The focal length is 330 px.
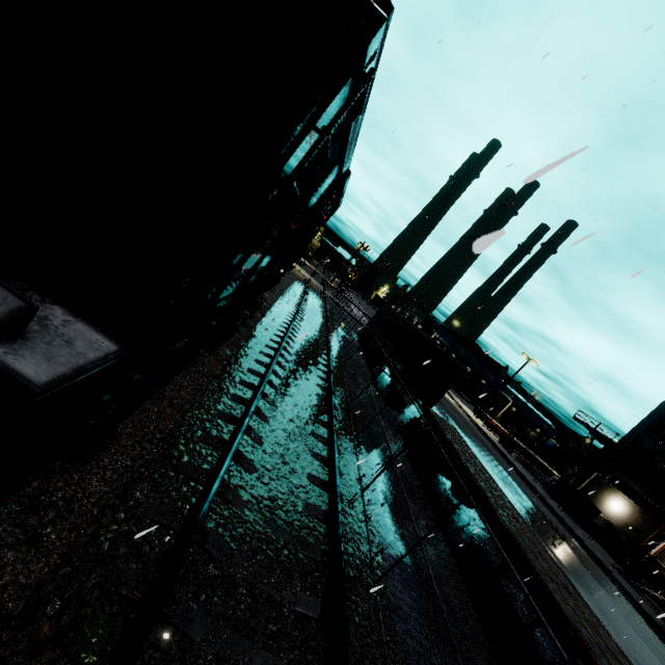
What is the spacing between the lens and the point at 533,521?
17906 mm

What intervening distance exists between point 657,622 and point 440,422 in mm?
17394

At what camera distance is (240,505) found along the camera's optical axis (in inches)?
177

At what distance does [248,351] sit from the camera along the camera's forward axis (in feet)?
29.9

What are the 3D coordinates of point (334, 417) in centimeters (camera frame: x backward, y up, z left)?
(-873, -222, -4)

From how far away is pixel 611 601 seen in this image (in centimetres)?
1559

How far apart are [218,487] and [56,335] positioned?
2.81 metres

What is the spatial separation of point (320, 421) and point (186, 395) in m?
3.68

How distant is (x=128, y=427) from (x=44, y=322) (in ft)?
7.40

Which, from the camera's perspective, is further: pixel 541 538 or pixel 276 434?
pixel 541 538

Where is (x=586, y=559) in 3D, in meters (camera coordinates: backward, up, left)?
(-19.50, -13.31, -14.90)

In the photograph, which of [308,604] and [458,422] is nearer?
[308,604]

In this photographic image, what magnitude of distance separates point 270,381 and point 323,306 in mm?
19127

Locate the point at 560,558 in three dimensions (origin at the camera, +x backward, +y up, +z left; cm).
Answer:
(-1541, -1047, -1057)

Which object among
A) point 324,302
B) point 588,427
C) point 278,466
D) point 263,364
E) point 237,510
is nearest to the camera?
point 237,510

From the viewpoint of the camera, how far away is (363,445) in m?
9.55

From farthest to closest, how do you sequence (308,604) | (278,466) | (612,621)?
(612,621) → (278,466) → (308,604)

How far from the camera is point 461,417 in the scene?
34750 millimetres

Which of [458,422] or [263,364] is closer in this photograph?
[263,364]

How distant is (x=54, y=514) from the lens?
3.02 metres

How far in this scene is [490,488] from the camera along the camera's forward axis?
10.2 m

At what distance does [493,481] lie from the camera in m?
11.3

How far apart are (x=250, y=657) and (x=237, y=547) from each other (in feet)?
3.44
